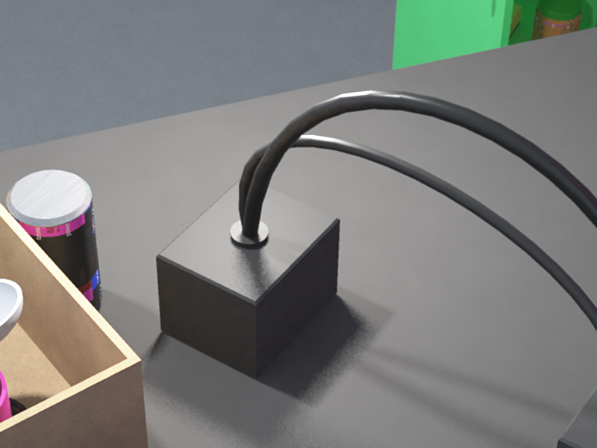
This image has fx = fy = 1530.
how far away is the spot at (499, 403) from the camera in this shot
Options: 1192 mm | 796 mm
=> 1192 mm
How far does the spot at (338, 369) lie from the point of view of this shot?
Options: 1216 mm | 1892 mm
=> 1216 mm
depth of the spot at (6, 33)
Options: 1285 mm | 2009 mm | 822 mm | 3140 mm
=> 3140 mm
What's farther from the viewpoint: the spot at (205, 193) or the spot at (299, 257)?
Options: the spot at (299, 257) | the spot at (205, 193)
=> the spot at (205, 193)
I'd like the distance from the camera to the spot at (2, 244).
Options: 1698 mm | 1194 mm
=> 1194 mm
